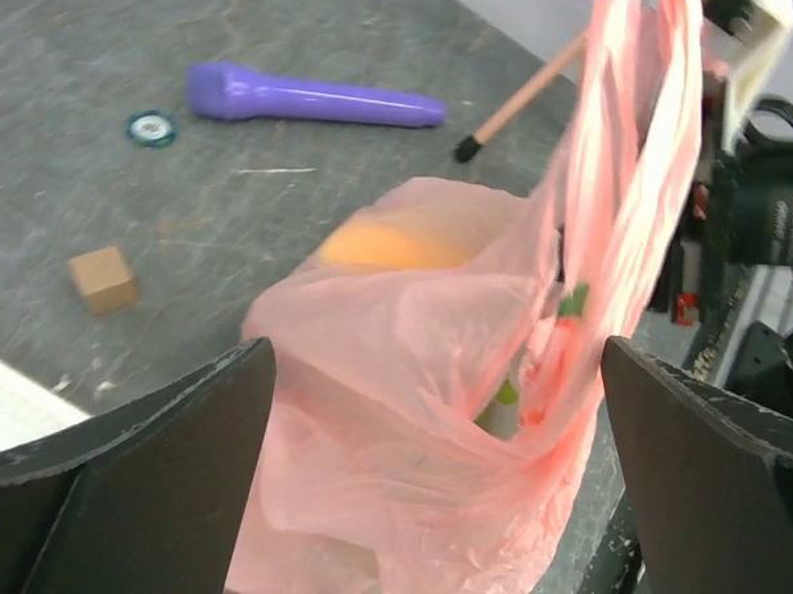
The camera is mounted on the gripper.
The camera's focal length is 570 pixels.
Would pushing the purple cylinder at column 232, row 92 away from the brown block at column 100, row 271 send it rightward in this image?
Yes.
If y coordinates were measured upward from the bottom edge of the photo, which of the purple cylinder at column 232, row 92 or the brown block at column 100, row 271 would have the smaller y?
The brown block.
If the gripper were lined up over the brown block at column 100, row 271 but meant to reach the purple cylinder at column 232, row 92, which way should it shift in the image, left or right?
Right.
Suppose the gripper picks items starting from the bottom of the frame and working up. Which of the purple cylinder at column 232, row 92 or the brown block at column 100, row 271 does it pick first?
The brown block.
